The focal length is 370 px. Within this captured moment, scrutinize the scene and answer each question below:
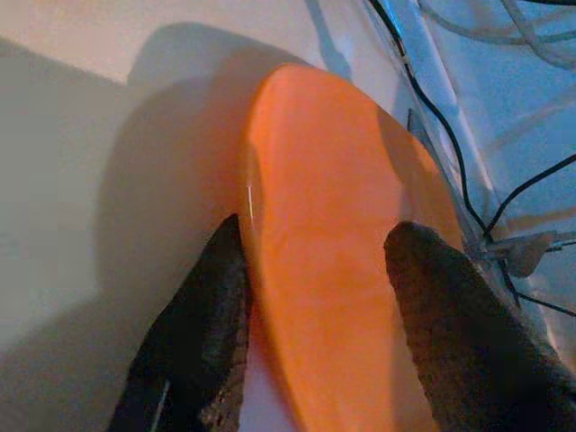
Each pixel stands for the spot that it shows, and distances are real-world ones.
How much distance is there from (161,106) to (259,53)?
0.065 m

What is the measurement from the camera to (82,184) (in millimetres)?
82

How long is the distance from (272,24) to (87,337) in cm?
14.9

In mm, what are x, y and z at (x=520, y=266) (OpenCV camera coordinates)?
(274, 60, 447)

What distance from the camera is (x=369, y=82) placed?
26.8cm

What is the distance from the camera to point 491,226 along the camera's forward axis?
0.489 m

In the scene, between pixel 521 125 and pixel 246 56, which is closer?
pixel 246 56

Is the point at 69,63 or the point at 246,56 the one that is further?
the point at 246,56

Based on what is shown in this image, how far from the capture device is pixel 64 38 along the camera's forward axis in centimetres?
8.6

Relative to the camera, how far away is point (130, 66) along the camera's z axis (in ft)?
0.325

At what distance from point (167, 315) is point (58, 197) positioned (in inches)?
1.40

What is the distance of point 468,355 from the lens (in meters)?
0.065

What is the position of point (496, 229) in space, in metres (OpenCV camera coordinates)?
(0.272, 0.018, 0.496)

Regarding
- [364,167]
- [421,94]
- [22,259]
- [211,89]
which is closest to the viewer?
[22,259]

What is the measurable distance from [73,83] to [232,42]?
68 mm

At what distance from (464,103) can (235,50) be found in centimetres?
34.1

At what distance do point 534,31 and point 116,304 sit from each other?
408mm

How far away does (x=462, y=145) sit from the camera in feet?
1.417

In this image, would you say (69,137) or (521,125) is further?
(521,125)

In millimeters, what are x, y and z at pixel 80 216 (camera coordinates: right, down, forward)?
(-46, 0, 80)

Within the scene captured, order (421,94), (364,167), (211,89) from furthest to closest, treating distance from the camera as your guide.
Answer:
(421,94)
(364,167)
(211,89)

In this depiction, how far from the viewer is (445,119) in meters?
0.410

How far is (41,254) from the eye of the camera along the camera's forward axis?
73 mm
